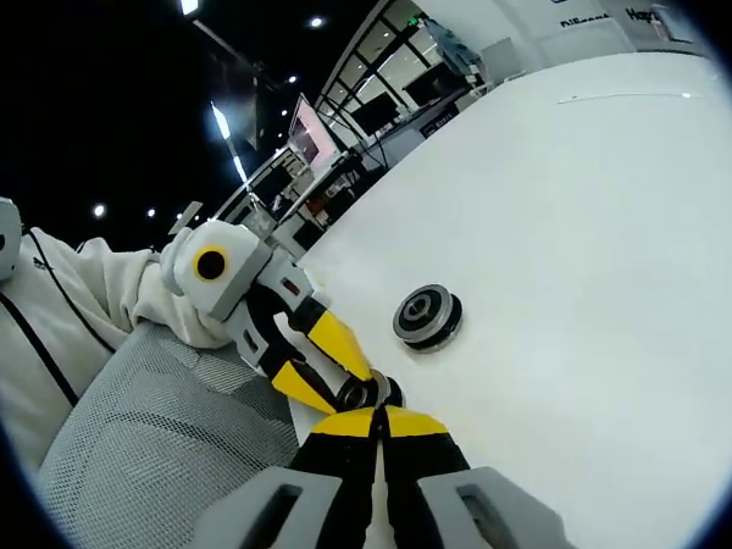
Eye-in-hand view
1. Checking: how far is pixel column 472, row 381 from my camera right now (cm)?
11.6 cm or so.
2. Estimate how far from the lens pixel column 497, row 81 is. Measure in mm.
The depth is 1524 mm.
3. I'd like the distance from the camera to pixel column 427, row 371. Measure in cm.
Somewhere near 14.1 cm.
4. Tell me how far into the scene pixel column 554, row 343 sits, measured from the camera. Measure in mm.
I'd estimate 95 mm.
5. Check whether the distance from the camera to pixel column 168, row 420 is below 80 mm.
nope
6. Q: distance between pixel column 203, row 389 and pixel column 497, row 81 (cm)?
It's about 255.0 cm.
